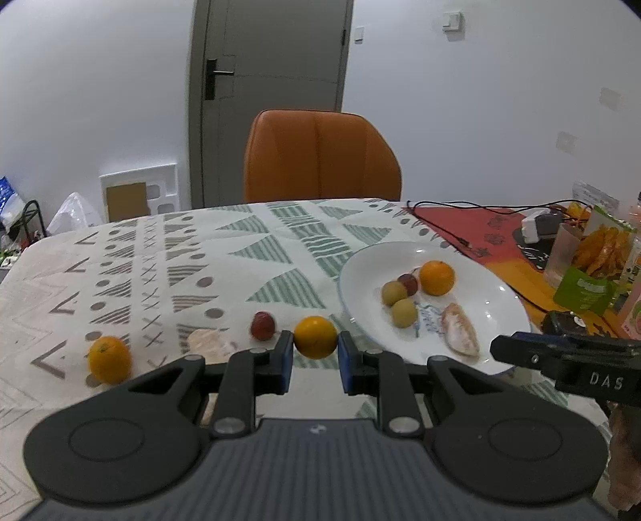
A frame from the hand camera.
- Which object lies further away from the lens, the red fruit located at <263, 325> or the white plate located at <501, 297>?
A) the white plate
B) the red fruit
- A)
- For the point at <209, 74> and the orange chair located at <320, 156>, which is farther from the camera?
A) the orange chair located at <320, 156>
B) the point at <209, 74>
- B)
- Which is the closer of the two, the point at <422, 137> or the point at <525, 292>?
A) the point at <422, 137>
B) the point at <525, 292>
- B)
